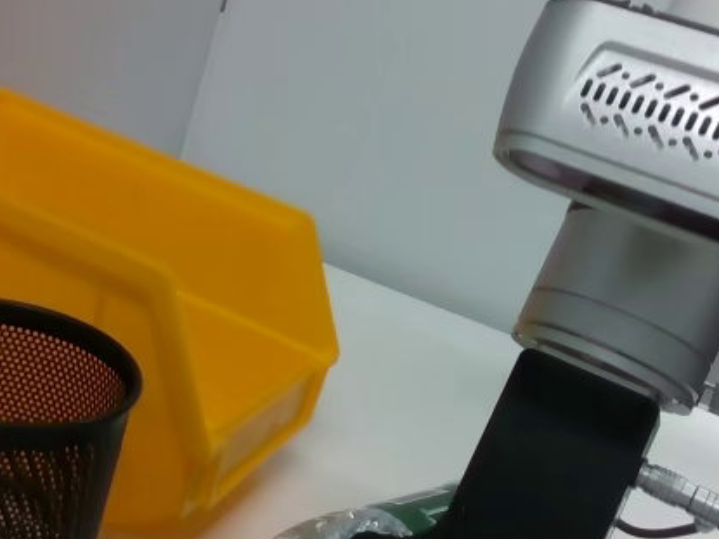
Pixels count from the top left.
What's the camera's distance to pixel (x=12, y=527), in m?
about 0.297 m
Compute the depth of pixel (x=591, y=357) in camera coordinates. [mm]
about 243 mm
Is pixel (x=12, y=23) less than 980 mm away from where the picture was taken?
yes
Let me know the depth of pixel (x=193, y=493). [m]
about 0.399 m
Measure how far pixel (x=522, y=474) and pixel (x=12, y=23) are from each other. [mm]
about 444 mm
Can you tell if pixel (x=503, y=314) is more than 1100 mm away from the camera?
no
